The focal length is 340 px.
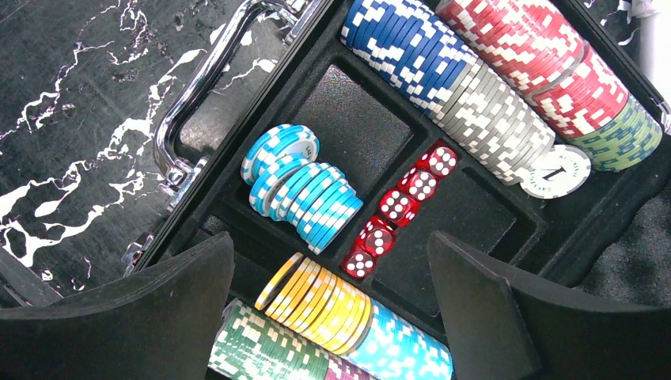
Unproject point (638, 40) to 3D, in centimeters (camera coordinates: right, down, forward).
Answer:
(20.1, -10.2, 22.6)

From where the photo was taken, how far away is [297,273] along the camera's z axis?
7.35 inches

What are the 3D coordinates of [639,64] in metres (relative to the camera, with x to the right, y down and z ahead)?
(0.200, -0.085, 0.224)

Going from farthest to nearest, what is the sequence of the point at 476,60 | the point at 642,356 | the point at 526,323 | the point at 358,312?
the point at 358,312, the point at 476,60, the point at 526,323, the point at 642,356

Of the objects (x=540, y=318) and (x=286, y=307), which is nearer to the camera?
(x=540, y=318)

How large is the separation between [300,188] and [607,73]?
172mm

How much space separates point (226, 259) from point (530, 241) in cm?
18.9

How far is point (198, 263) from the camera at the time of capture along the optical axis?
0.358 ft

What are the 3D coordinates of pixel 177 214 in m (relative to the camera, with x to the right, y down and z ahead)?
(-0.081, 0.011, 0.174)

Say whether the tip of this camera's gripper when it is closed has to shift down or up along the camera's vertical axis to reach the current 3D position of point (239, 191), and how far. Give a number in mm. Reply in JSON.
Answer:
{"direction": "up", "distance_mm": 20}

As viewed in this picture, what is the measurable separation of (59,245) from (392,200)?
200 millimetres

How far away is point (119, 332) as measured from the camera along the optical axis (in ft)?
0.229

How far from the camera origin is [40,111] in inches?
7.28

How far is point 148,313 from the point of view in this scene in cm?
8.0

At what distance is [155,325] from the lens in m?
0.084

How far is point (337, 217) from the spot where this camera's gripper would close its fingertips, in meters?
0.030

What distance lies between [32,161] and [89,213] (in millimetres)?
39

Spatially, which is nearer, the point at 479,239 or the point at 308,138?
the point at 308,138

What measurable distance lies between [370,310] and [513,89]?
0.151 meters

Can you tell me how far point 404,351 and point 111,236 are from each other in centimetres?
18.9

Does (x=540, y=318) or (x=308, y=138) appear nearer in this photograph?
(x=540, y=318)

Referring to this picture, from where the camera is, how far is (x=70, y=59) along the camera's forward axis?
0.595ft

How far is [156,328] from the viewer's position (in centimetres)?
8.4

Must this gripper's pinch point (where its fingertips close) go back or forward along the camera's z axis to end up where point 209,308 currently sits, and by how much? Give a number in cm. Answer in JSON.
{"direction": "back", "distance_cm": 3.1}

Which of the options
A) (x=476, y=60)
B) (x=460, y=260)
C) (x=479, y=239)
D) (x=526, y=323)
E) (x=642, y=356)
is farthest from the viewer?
(x=479, y=239)

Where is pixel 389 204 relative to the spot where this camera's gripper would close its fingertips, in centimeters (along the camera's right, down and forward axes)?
(3.3, -1.3, 5.1)

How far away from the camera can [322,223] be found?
0.581 feet
